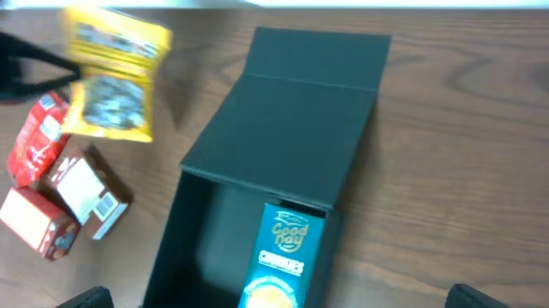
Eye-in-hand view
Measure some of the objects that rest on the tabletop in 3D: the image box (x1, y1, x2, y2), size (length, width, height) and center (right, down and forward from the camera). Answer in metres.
brown and white box: [47, 146, 130, 240], [0.161, 0.091, 0.029], [-0.301, 0.059, 0.557] m

